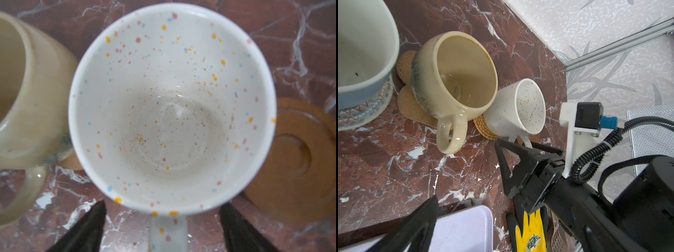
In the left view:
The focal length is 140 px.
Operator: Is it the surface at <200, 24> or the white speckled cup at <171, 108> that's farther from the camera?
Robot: The white speckled cup at <171, 108>
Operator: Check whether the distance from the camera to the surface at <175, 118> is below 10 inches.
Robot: Yes
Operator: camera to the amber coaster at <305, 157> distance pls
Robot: 5.7 inches
